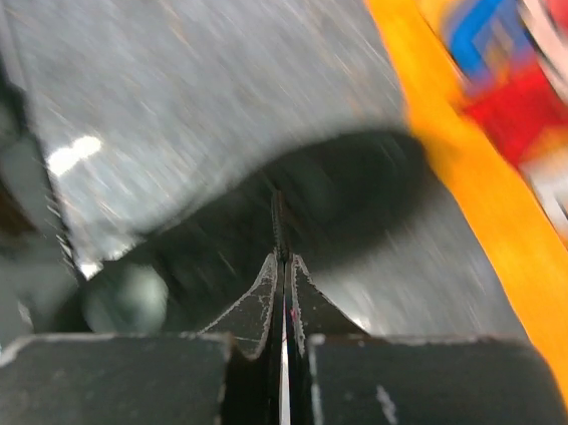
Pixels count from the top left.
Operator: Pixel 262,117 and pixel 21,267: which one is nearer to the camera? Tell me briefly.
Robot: Pretty sure it's pixel 262,117.
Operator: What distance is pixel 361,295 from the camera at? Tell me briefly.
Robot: Maybe 29.5 cm.
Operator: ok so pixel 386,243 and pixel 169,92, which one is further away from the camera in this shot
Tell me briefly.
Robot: Pixel 169,92 lies farther out.
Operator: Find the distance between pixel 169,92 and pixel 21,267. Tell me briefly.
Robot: Around 23.6 cm.
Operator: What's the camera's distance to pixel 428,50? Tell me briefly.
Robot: It's about 26.2 cm away.
